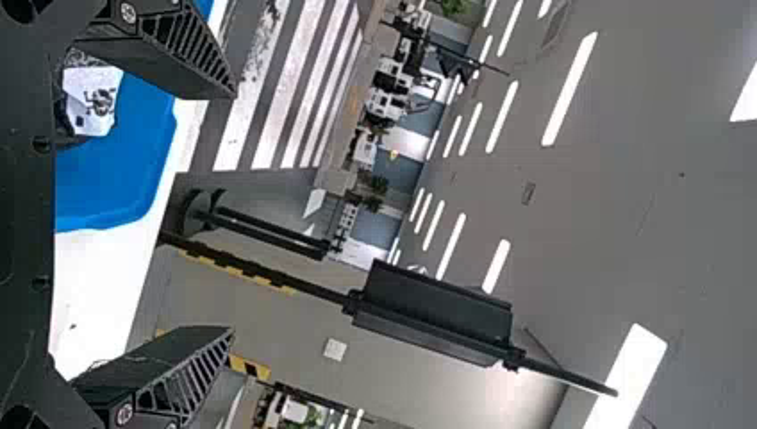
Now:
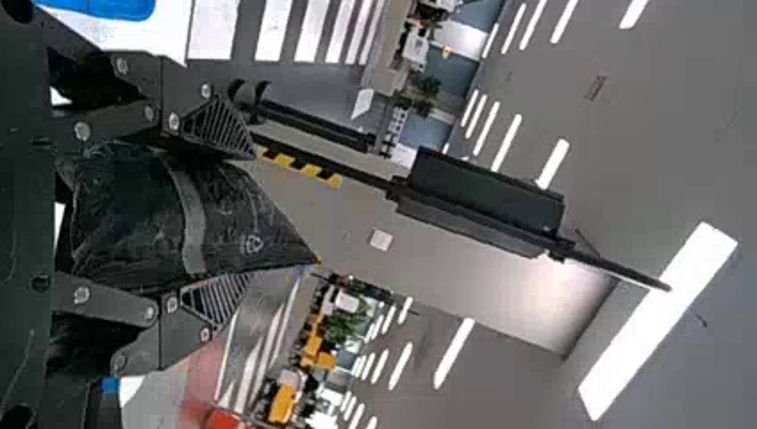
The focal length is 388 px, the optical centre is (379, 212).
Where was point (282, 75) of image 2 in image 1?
[239, 183]
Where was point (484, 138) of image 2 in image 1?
[432, 234]
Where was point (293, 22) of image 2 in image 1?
[252, 135]
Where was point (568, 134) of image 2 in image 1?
[510, 236]
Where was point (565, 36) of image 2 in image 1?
[497, 147]
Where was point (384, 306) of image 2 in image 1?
[335, 414]
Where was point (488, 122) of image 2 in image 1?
[434, 219]
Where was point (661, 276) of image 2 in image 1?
[607, 380]
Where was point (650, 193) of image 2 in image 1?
[587, 294]
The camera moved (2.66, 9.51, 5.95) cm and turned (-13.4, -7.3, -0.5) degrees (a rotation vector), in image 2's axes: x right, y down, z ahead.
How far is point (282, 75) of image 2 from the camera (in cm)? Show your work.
In image 1: (239, 183)
Lens distortion: small
Without the rotation = (239, 183) rotated by (13.4, 7.3, 0.5) degrees = (289, 90)
Parallax in y = 90 - 75 = 15 px
Pixels from centre = 90 - 212 = -122 px
Depth = (focal length × move down - pixels from centre × move ahead) / parallax = (388 × 9.51 - (-122) × 5.95) / 15 = (3689.88 - (-725.9)) / 15 = 4415.78 / 15 = 294.4 cm
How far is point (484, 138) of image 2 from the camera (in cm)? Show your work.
In image 1: (432, 234)
Lens distortion: small
Without the rotation = (432, 234) rotated by (13.4, 7.3, 0.5) degrees = (485, 142)
Parallax in y = 142 - 138 = 4 px, too small to triangulate
Depth ≈ 791.2 cm
